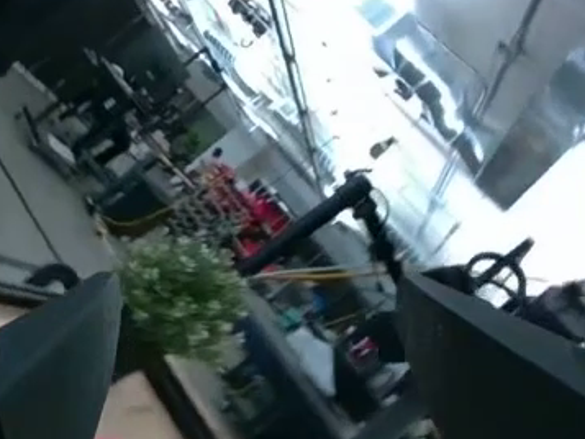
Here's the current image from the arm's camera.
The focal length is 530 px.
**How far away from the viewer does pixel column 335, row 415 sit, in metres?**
1.188 metres

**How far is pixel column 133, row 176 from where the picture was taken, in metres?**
4.340 metres

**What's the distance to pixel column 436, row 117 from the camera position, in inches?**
182.4 inches

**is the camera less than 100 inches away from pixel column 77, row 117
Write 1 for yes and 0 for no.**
0

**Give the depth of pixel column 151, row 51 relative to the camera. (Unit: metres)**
4.647 metres

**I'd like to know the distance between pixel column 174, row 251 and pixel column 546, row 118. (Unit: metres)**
3.234 metres

